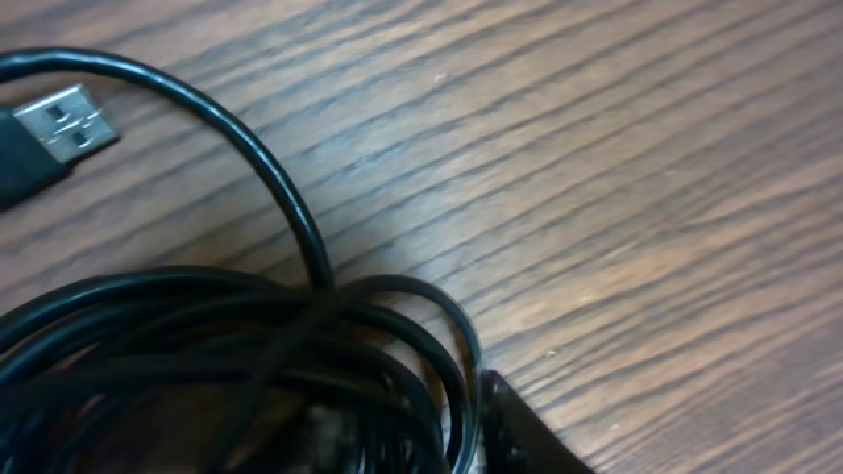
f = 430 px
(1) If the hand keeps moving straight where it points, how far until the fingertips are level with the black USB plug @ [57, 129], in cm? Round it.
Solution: 2 cm
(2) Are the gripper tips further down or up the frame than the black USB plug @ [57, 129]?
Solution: Down
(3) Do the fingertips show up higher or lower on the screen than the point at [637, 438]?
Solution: Higher
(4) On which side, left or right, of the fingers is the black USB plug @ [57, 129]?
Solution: Left
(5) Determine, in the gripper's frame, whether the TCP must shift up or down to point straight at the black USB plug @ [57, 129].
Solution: Up
